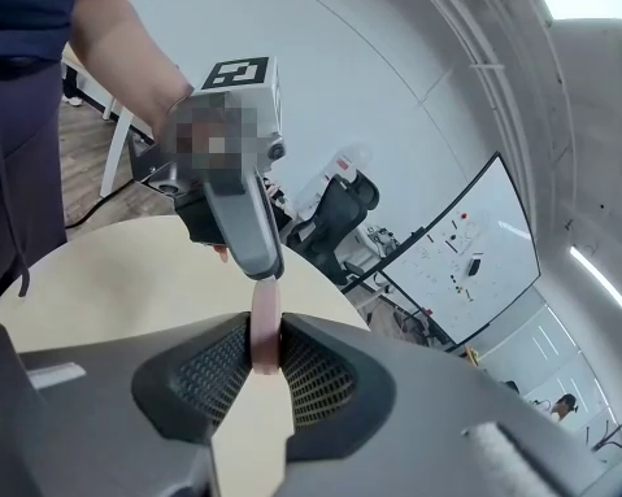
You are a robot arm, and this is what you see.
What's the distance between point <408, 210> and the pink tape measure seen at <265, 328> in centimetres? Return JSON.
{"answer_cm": 260.1}

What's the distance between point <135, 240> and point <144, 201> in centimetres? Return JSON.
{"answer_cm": 133.3}

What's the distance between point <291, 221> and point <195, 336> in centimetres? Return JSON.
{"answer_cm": 160.4}

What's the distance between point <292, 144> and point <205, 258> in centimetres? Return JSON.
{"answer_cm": 165.5}

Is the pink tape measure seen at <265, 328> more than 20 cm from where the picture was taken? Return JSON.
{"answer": false}

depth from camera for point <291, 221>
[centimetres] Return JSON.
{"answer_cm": 164.9}

